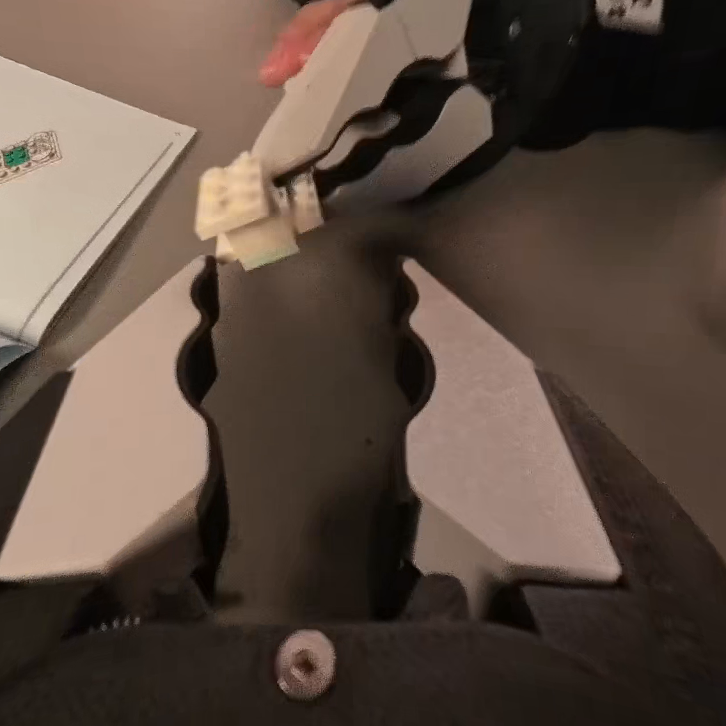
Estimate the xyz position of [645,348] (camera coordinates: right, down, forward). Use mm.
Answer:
(122, -9, 241)

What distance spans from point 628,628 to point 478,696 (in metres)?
0.021

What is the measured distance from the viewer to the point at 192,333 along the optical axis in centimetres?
9.9

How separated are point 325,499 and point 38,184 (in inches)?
6.47

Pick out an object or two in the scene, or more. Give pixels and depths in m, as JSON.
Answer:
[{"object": "white brick assembly", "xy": [239, 208], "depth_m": 0.110}]

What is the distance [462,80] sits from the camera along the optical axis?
17.7 cm

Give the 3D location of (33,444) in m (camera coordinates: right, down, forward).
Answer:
(-0.050, 0.012, 0.075)

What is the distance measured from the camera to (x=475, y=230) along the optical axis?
0.246 m

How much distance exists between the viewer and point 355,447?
0.590ft

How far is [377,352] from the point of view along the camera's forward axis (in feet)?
0.656

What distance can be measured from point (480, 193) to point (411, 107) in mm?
90

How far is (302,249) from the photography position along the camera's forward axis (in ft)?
0.698

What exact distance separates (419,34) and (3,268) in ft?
0.528

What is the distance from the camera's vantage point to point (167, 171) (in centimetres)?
21.1

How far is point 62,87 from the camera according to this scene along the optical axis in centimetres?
21.5
